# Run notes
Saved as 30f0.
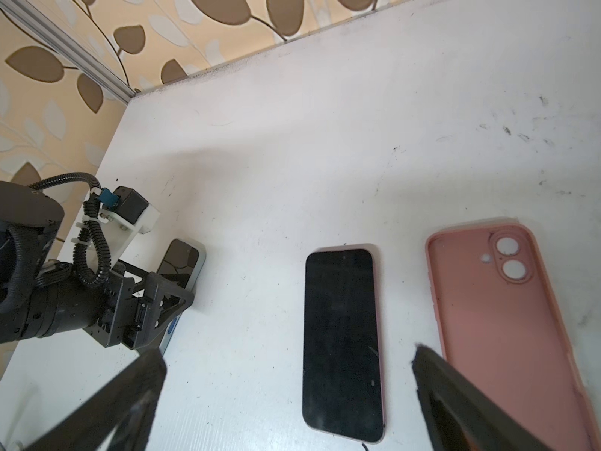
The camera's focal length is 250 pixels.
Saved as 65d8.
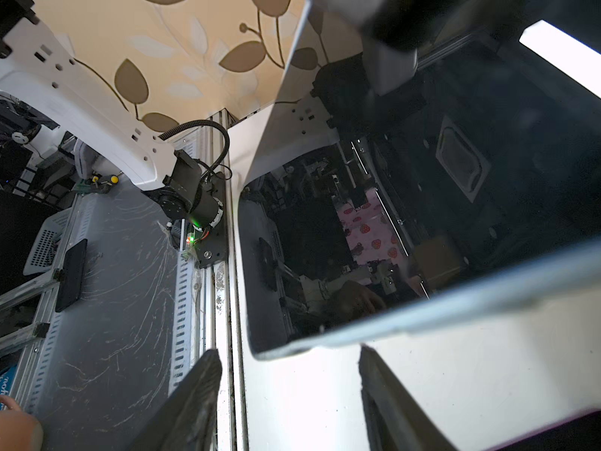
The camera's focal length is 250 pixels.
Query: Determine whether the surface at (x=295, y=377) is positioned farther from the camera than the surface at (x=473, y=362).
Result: yes
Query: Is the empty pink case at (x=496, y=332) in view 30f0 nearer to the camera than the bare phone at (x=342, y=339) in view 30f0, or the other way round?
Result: the empty pink case
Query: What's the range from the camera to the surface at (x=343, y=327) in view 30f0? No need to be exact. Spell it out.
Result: two hundred forty millimetres
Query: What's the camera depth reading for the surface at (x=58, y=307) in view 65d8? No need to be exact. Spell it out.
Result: five hundred sixty millimetres
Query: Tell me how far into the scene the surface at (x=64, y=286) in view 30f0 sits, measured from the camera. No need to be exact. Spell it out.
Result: two hundred twenty-seven millimetres
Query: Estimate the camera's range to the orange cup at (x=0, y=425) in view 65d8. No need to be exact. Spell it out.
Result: three hundred eighty millimetres
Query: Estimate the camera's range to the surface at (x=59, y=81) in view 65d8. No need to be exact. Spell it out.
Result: two hundred forty millimetres
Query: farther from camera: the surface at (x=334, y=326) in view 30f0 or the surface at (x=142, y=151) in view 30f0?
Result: the surface at (x=142, y=151) in view 30f0
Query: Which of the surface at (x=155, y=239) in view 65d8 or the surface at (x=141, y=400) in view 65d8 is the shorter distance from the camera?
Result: the surface at (x=141, y=400) in view 65d8
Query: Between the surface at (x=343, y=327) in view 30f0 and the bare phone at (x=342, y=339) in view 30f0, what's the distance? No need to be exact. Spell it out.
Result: nine millimetres
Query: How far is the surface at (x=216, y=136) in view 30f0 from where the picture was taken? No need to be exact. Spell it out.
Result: four hundred thirty-seven millimetres
